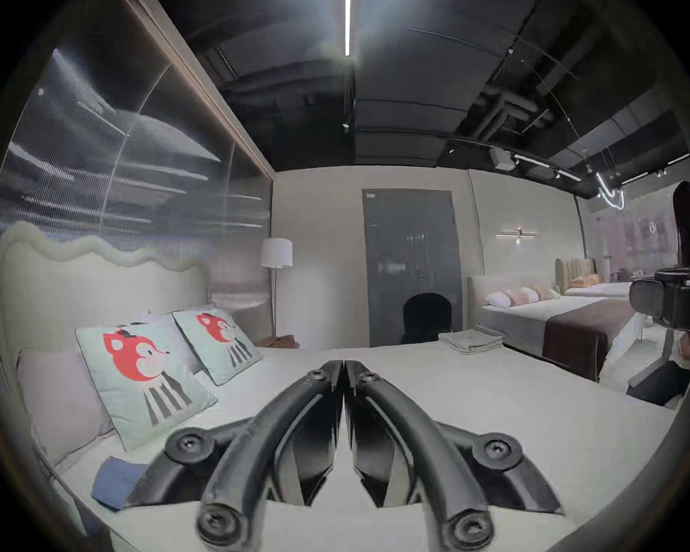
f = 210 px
Measured from the camera, the spot at column 491, row 271 is 9.3 feet away.
Between the spot at column 470, row 275 and the spot at column 528, row 297, the one closer to the camera is the spot at column 528, row 297.
Checking the spot at column 436, row 268 against the spot at column 436, row 332, the farther from the camera turns out to be the spot at column 436, row 268.
The distance between the lens and the spot at column 451, row 194 is 9.6 feet.
Relative to the camera, the spot at column 269, row 213 sits at a depth of 9.7 feet.
